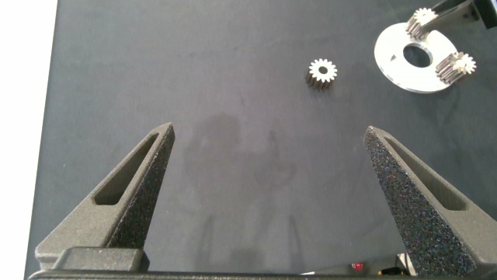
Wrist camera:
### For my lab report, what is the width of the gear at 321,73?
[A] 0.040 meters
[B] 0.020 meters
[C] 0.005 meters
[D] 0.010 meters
A

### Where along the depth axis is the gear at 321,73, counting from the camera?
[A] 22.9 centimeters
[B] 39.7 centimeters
B

